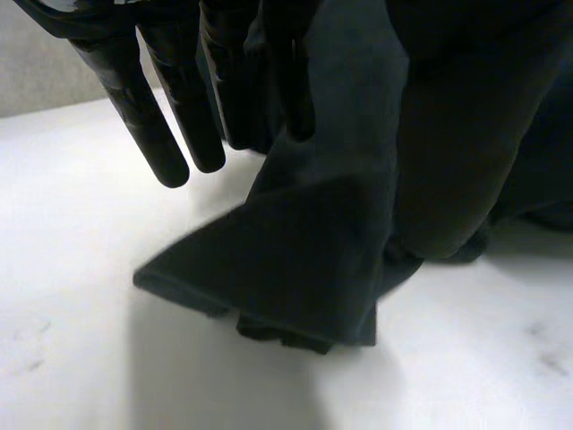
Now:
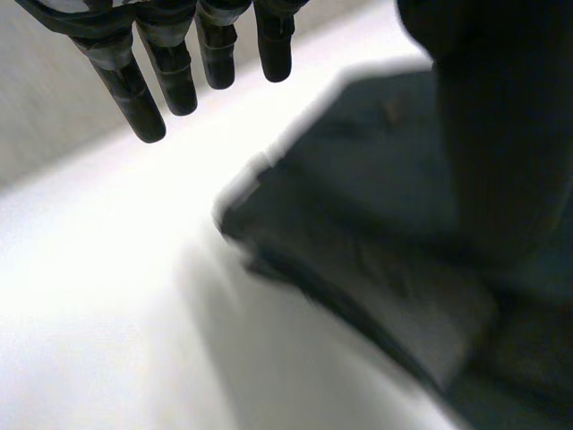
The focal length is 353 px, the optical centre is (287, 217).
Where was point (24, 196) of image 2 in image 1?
[92, 108]
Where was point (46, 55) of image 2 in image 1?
out of view
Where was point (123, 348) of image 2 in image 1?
[151, 236]
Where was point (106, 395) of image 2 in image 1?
[129, 266]
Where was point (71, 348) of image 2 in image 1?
[107, 225]
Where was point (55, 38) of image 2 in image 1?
out of view
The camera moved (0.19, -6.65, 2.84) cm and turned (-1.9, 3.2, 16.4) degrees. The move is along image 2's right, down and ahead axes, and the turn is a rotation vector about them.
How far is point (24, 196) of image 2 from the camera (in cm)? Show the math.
In image 1: (92, 108)
Lens distortion: small
Without the rotation = (92, 108) rotated by (1.9, -3.2, -16.4) degrees = (38, 156)
Parallax in y = 156 - 196 = -40 px
Pixels from centre = 156 - 217 = -61 px
Depth = (focal length · move down - pixels from centre · move ahead) / parallax = (353 · (-6.65) - (-61) · 2.84) / (-40) = (-2347.45 - (-173.24)) / (-40) = -2174.21 / (-40) = 54.4 cm
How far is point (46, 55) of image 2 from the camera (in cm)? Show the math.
In image 1: out of view, so can't triangulate
Depth ≈ 52.2 cm
